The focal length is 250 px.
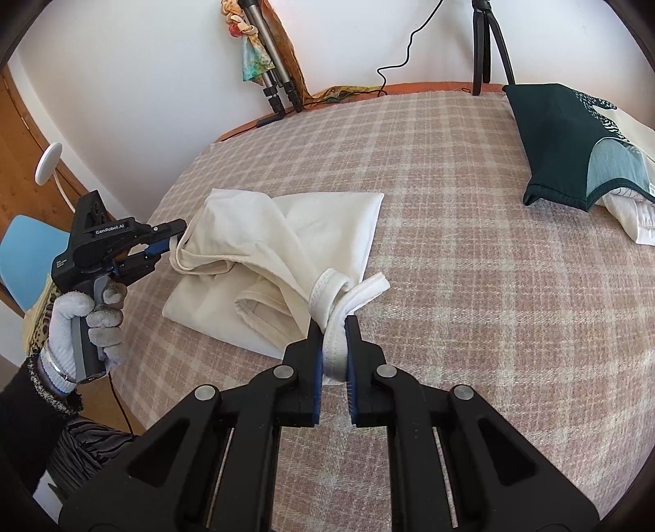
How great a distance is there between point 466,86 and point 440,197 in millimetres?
335

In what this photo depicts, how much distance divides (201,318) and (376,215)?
6.81 inches

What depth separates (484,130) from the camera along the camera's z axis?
237 millimetres

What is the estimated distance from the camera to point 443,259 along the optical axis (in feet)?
0.560

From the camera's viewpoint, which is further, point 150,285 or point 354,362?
point 150,285

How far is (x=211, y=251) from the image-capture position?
19.5 cm

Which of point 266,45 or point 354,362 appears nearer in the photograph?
point 354,362

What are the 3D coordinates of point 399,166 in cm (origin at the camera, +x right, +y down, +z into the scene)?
(7.4, -9.6, 24.5)

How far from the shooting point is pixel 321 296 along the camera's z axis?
0.354 ft

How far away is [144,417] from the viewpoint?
0.174m

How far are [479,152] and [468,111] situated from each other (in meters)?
0.111

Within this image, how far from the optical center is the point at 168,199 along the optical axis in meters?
0.474

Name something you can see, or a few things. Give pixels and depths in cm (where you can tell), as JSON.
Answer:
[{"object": "folded dark green garment", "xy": [573, 139]}, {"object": "checked bed cover", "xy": [471, 254], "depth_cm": 16.3}]

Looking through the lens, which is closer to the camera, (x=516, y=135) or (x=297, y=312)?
(x=297, y=312)

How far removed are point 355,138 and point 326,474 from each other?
352 mm

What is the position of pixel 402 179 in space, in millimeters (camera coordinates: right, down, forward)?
(72, -77, 232)

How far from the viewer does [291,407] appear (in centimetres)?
6.4

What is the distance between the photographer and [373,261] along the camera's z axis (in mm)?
191
